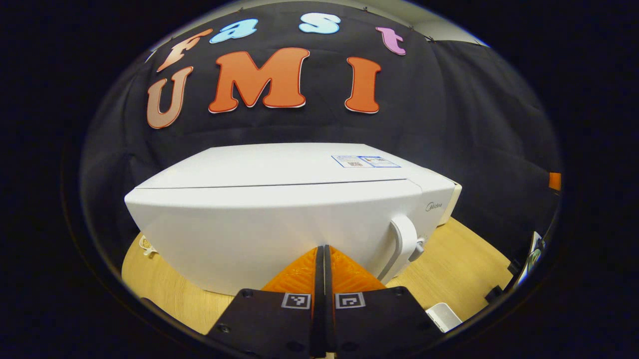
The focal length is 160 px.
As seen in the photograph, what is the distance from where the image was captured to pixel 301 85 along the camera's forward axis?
487 millimetres

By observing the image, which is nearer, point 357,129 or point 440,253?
point 440,253

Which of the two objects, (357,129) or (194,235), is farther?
(357,129)

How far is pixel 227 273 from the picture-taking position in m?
0.130

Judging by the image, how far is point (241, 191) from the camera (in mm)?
114

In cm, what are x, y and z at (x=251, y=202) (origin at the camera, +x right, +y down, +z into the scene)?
(-4.8, 1.6, 10.5)

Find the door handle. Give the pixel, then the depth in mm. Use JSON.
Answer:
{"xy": [402, 242], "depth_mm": 120}

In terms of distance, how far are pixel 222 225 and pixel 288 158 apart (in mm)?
134

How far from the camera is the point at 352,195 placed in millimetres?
120

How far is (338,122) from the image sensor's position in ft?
1.913

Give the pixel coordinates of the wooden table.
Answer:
(449,269)

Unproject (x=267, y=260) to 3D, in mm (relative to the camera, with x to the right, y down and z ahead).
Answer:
(-49, 83, 129)

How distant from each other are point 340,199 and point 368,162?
0.377 ft

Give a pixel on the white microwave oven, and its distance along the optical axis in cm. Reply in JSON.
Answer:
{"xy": [279, 219], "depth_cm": 11.2}

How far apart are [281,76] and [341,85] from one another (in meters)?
0.234

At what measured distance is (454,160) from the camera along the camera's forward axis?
679 mm

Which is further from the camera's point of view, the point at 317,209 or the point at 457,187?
the point at 457,187

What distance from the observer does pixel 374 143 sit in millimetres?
658

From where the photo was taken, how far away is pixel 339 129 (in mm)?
595

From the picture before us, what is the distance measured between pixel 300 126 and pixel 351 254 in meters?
0.530
